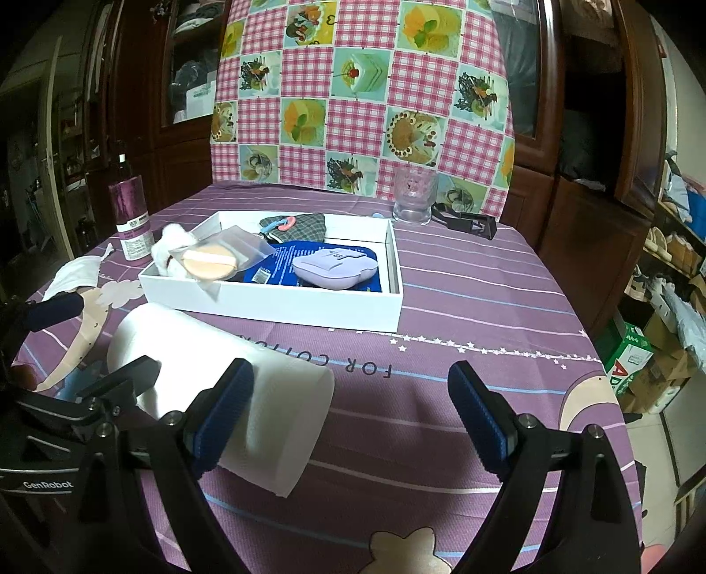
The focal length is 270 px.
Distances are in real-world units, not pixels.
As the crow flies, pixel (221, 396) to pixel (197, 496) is 1.7 in.
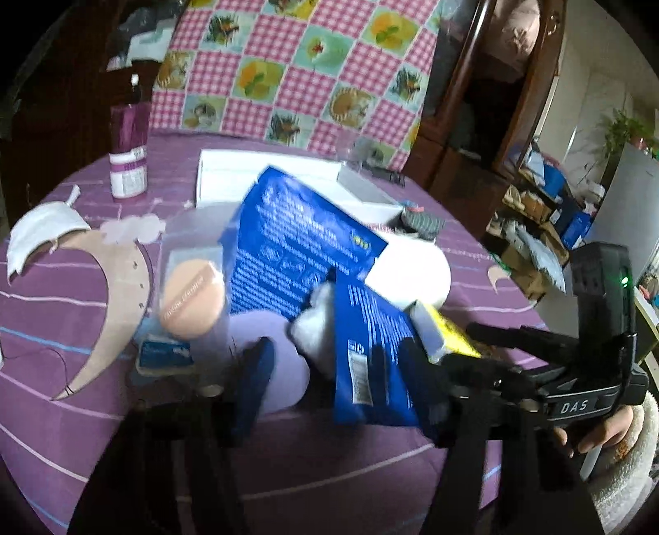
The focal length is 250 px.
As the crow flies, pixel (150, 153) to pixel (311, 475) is 23.9 in.
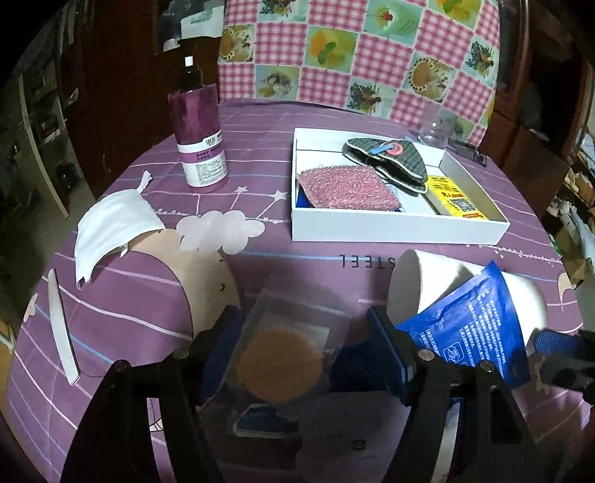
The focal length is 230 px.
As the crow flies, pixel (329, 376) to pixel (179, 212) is 9.0 in.
